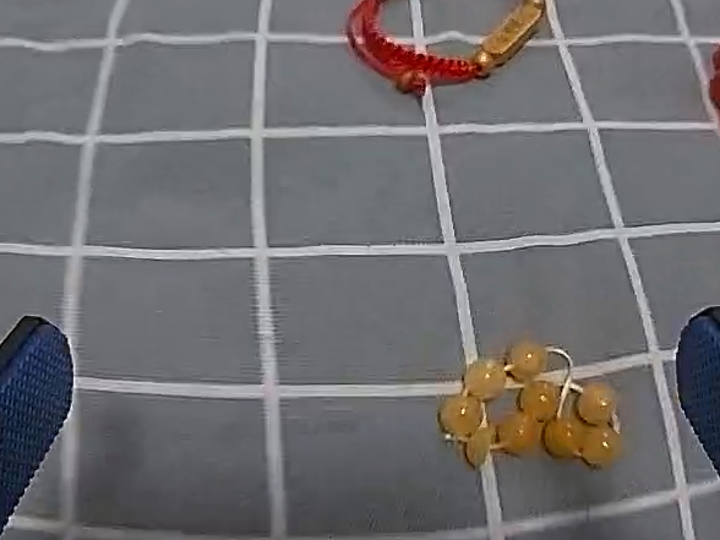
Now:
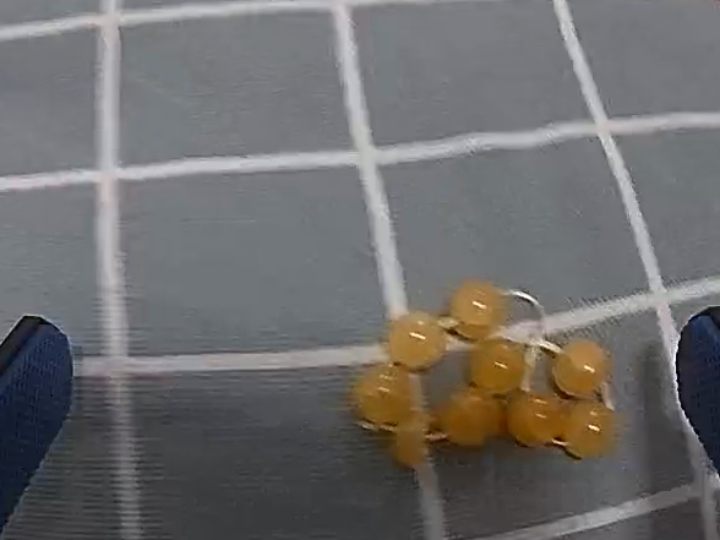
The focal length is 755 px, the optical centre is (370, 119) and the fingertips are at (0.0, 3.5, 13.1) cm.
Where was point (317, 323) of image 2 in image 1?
[415, 365]
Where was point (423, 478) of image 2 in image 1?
[485, 476]
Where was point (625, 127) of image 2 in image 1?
[637, 233]
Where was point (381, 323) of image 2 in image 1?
[461, 367]
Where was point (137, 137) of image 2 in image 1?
[281, 225]
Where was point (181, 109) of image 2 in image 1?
[313, 205]
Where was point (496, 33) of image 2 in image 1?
[546, 158]
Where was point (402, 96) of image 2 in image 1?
[477, 204]
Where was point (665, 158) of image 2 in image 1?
[666, 256]
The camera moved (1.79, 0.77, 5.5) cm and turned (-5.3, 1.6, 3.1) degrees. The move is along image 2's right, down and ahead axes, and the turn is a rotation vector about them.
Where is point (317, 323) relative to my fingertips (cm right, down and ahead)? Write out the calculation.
Same point in image 1: (415, 365)
Lens distortion: small
With the camera's turn undone = (415, 365) rotated by (5.3, -1.6, -3.1) degrees = (404, 287)
Parallax in x = 404 - 317 = 87 px
Pixels from centre = 404 - 370 = 34 px
Depth = (focal length · move right - pixels from centre · move ahead) / parallax = (755 · 1.79 - 34 · 5.5) / 87 = (1351.45 - 187) / 87 = 1164.45 / 87 = 13.4 cm
Right of the camera = (x - centre x) · depth / focal length = (317 - 370) · 13.4 / 755 = -0.9 cm
Down from the camera = (y - centre y) · depth / focal length = (323 - 119) · 13.4 / 755 = 3.6 cm
From the fingertips = (right, down, depth) - fingertips = (-0.9, 3.6, 13.4) - (0.0, 3.5, 13.1) = (-0.9, 0.1, 0.3) cm
Would the fingertips close on that exact spot? yes
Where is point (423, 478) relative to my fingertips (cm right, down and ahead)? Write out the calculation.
Same point in image 1: (485, 476)
Lens distortion: too large to triangulate
Estimated depth ≈ 11.5 cm
Right of the camera ≈ 0.9 cm
Down from the camera ≈ 6.0 cm
From the fingertips = (right, down, depth) - fingertips = (0.9, 6.0, 11.5) - (0.0, 3.5, 13.1) = (0.9, 2.5, -1.6) cm
Would the fingertips close on that exact spot? no
